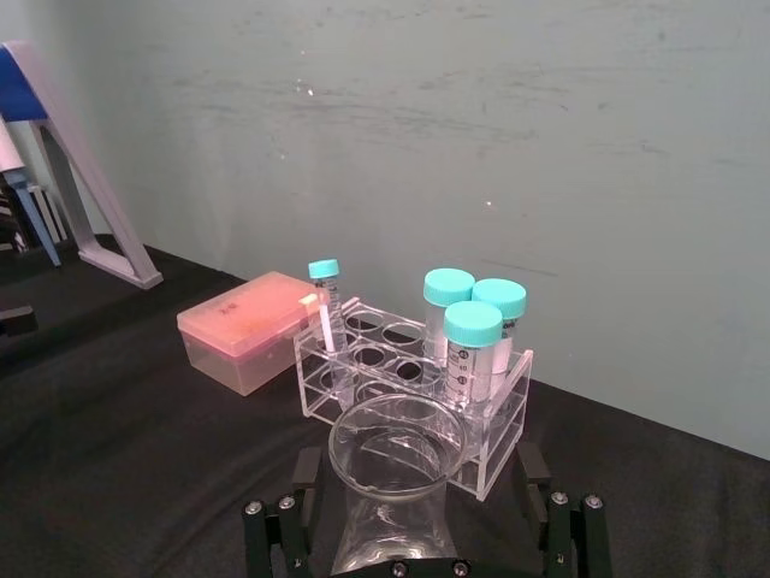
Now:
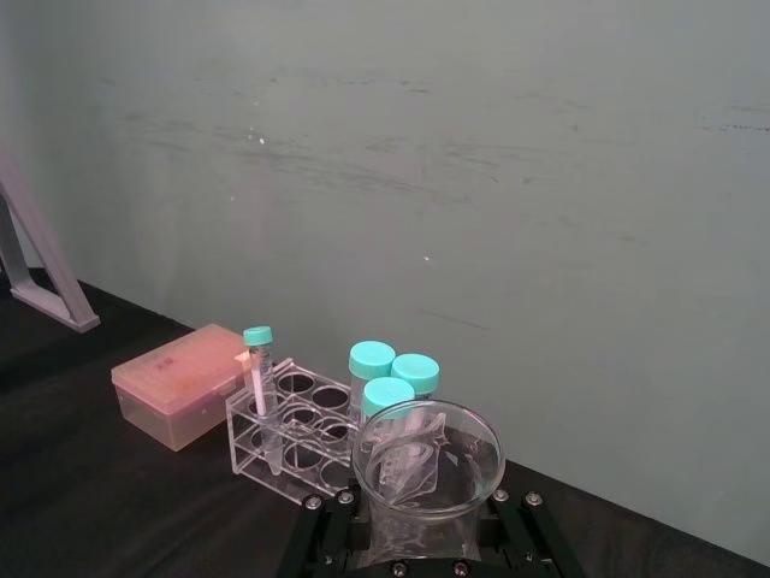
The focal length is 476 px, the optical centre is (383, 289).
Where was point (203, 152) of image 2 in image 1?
[252, 110]
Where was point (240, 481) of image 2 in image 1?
[311, 422]
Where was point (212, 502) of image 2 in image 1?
[284, 444]
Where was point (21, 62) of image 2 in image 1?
[73, 38]
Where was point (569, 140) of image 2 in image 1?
[653, 52]
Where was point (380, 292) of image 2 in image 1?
[440, 242]
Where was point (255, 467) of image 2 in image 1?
[326, 409]
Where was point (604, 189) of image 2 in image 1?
[695, 106]
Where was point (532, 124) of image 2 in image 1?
[608, 39]
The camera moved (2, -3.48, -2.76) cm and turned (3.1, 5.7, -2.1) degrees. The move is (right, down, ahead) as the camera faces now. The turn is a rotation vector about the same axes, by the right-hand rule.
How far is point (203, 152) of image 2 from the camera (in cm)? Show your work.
Match in image 1: (252, 110)
Lens distortion: small
Corrected for the turn = (252, 110) rotated by (-3.1, -5.7, 2.1) degrees = (209, 128)
Shift in y = 128 − 152 = -24 px
Pixels from centre = 128 − 289 = -161 px
Depth = (focal length × move down − pixels from centre × move ahead) / shift = (476 × (-3.48) − (-161) × (-2.76)) / (-24) = (-1656.48 − 444.36) / (-24) = -2100.84 / (-24) = 87.5 cm
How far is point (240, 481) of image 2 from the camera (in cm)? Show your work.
Match in image 1: (311, 422)
Lens distortion: small
Corrected for the turn = (311, 422) rotated by (-3.1, -5.7, 2.1) degrees = (254, 450)
Shift in y = 450 − 481 = -31 px
Pixels from centre = 450 − 289 = 161 px
Depth = (focal length × move down − pixels from centre × move ahead) / shift = (476 × (-3.48) − 161 × (-2.76)) / (-31) = (-1656.48 − (-444.36)) / (-31) = -1212.12 / (-31) = 39.1 cm
